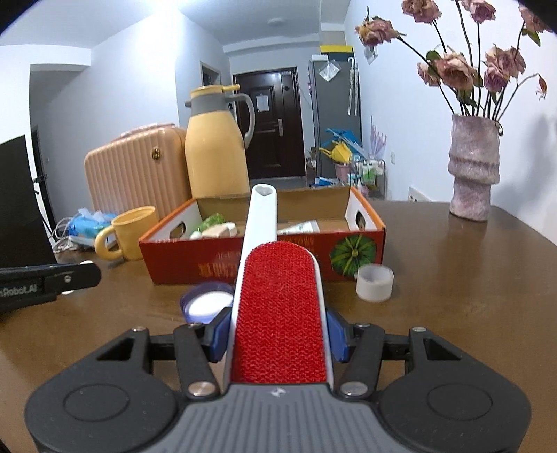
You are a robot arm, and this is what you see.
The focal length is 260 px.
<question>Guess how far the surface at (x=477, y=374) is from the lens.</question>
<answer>2.0 in</answer>
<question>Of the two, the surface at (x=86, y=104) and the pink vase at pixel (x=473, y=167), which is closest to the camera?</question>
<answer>the pink vase at pixel (x=473, y=167)</answer>
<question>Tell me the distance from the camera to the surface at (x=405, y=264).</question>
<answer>13.7 in</answer>
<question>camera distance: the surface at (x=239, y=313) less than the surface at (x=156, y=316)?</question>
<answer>yes</answer>
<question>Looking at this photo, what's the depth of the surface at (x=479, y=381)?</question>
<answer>1.9 in</answer>
